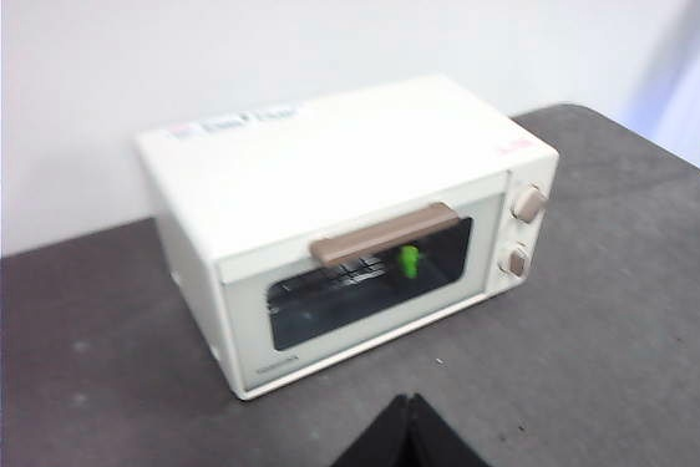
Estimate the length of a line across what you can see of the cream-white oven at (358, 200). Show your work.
Real size ≈ 27.2 cm
Edges: (334, 95), (391, 338)
Apparent size = √((391 − 334)² + (338 − 95)²) = 250 px
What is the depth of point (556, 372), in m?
0.625
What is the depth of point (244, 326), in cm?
48.1
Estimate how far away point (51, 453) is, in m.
0.519
